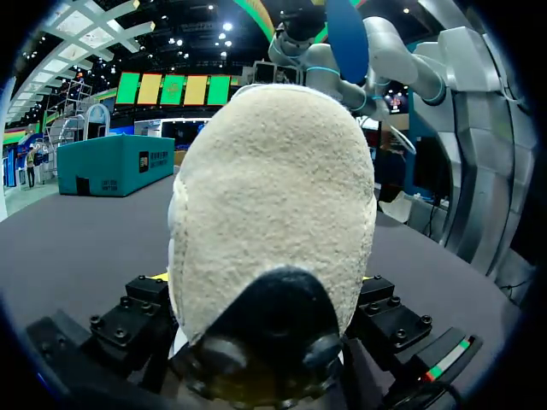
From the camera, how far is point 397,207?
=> 5.6 ft
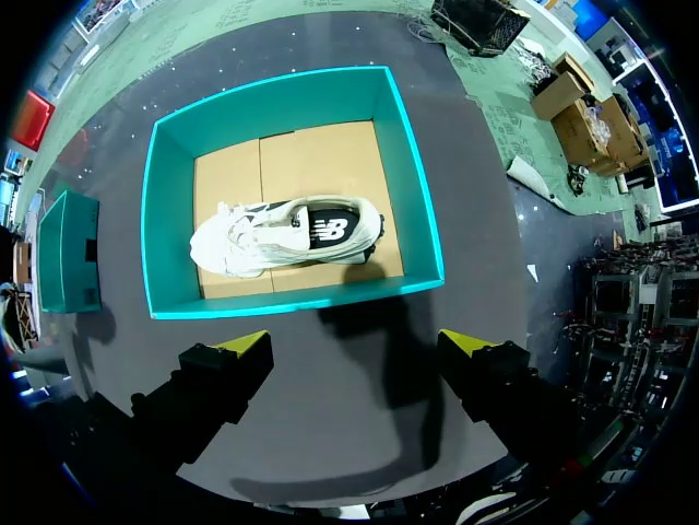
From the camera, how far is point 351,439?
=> 1.1 ft
